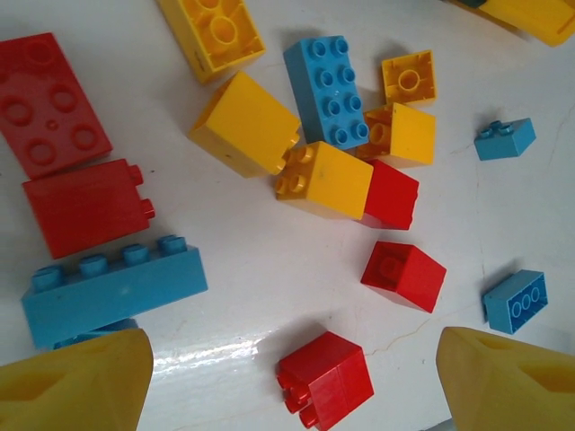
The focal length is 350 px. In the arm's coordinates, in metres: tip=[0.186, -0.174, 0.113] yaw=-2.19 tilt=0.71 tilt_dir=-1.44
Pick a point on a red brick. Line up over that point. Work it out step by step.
Red brick: at (323, 377)
Going straight down, the gripper lands at: (208, 298)
Error right in the picture ≈ 0.061 m
Error up in the picture ≈ -0.049 m
Picture right, in the arm's axes = (cos(yaw), sin(yaw)) = (cos(-2.19), sin(-2.19)) = (-0.580, -0.814)
Picture up, in the arm's axes = (-sin(yaw), cos(yaw)) = (0.814, -0.580)
Move = error right × picture right + error up × picture up = 0.061 × (-0.580, -0.814) + (-0.049) × (0.814, -0.580) = (-0.075, -0.021) m
Target = tip + move = (0.186, -0.174) + (-0.075, -0.021) = (0.111, -0.195) m
Length of the move = √((-0.075)² + (-0.021)²) = 0.078 m
Lined up already (within 0.02 m)? 0.078 ≥ 0.02, so no
